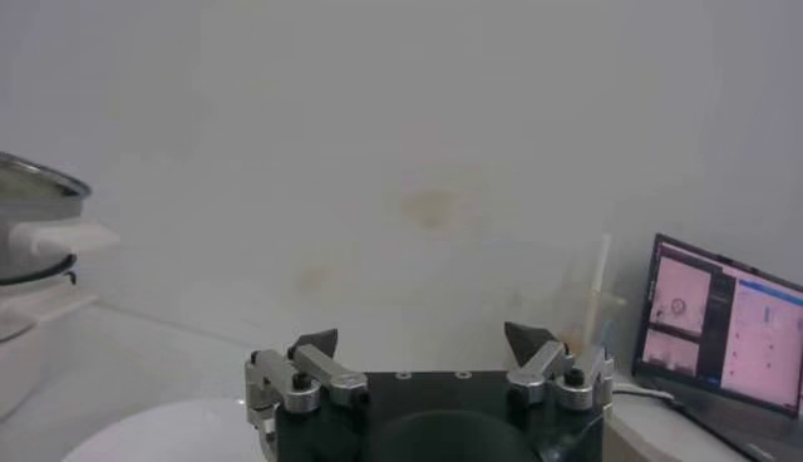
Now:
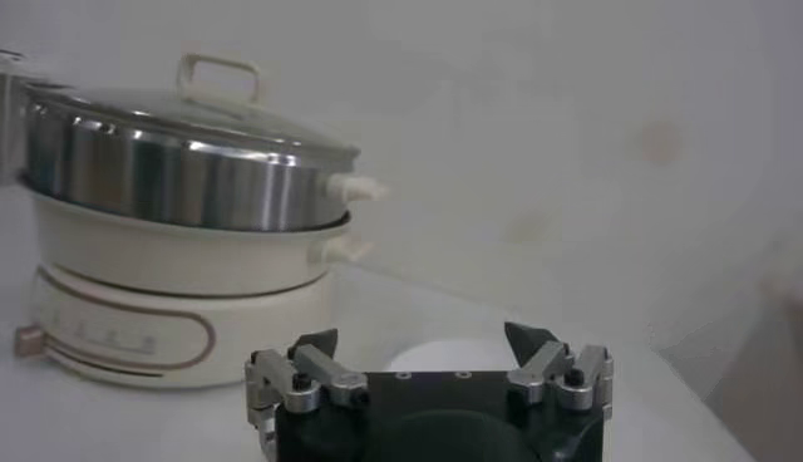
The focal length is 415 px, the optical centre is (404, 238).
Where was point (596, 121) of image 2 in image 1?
[377, 183]
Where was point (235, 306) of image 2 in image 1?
out of view
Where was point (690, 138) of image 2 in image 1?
[453, 207]
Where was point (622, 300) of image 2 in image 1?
[398, 348]
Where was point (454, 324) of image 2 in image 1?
[220, 378]
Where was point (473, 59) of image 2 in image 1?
[266, 110]
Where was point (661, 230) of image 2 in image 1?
[431, 284]
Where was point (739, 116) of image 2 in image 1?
[488, 192]
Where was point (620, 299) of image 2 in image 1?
[396, 347]
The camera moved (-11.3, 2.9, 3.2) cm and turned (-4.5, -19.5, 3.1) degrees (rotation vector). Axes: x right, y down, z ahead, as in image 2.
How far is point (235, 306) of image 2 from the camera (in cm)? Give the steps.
In image 1: out of view, so can't triangulate
Estimated depth ≈ 34.2 cm
